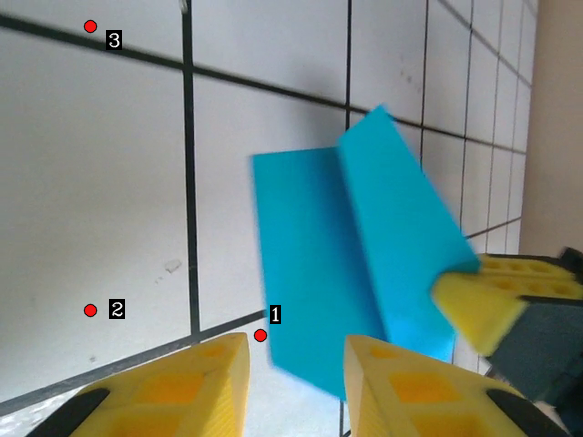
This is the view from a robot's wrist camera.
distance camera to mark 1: 16.4 centimetres
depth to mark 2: 10.9 centimetres
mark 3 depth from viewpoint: 10.3 centimetres
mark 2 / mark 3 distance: 8.4 centimetres
